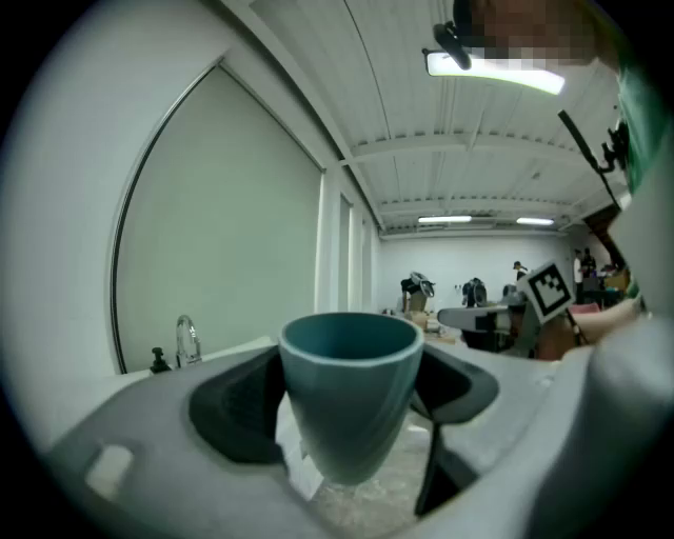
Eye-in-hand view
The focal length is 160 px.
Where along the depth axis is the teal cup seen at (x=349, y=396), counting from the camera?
72 millimeters
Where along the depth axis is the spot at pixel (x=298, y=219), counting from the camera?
1508 millimeters
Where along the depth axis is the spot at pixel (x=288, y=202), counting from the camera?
1360 millimeters
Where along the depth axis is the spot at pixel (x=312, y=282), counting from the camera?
1694 millimeters
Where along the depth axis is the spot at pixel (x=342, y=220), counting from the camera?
2494 millimeters
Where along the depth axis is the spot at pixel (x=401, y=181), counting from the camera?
2786 millimeters
